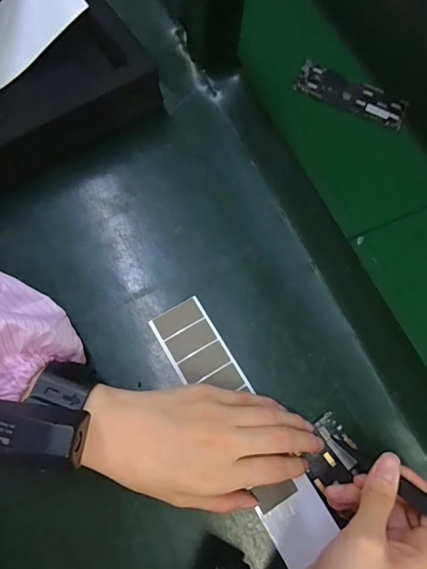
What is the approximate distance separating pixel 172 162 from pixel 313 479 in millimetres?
306

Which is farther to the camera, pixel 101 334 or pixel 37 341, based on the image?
pixel 101 334

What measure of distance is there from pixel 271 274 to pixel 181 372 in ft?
0.38

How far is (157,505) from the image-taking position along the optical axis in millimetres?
294

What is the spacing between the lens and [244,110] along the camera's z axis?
399 mm

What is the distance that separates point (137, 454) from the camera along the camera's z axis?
253mm

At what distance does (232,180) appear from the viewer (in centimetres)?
38.1

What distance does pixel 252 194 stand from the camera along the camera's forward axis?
14.69 inches

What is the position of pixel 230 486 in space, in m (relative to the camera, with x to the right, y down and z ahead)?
(0.011, 0.133, 0.257)

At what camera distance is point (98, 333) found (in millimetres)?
330

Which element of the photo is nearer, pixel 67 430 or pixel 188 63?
pixel 67 430

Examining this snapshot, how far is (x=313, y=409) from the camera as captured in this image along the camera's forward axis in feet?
1.03

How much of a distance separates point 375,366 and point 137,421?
19.7cm

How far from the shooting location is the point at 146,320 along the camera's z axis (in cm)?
33.5

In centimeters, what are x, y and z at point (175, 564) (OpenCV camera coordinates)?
(-2.7, 20.2, 28.2)

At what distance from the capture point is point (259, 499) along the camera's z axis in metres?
0.29

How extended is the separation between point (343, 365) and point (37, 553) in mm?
270

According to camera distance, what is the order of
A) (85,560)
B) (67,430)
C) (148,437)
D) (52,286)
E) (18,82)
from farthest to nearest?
(18,82), (52,286), (85,560), (148,437), (67,430)

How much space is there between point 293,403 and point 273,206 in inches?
7.00

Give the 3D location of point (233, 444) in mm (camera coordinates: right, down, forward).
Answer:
(13, 107, 261)

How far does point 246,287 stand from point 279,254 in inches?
1.70

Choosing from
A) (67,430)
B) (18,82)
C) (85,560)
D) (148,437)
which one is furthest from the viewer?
(18,82)

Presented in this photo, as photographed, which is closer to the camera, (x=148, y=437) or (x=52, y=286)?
(x=148, y=437)
